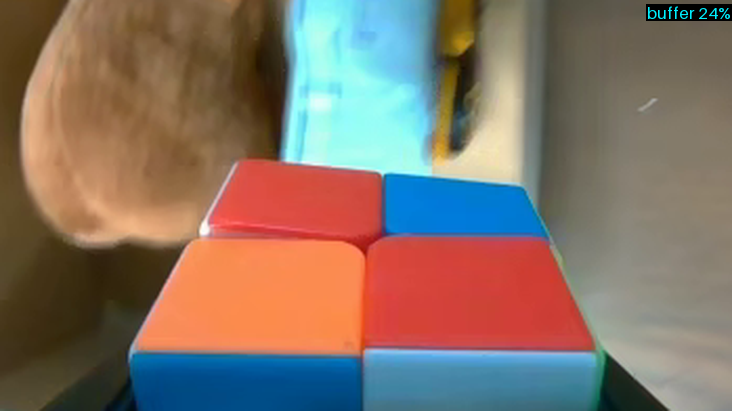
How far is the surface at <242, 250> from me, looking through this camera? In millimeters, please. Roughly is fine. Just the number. 89
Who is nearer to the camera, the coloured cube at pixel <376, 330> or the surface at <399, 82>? coloured cube at pixel <376, 330>
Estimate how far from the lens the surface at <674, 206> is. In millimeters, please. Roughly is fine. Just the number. 256
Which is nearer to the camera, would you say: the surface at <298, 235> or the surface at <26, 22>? surface at <298, 235>
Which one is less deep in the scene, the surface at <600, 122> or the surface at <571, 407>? surface at <571, 407>
